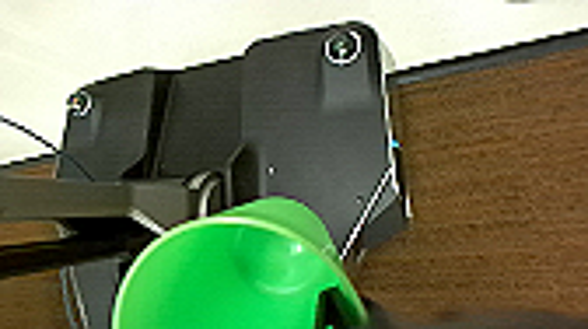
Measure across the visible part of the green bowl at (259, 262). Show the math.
Physical size ≈ 8.5 cm
Opposite edges: (134, 262), (341, 262)
Apparent size = 341 − 134 = 207 px
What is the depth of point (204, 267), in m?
0.161
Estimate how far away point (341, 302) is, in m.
0.117
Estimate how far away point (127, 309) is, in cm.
12.9
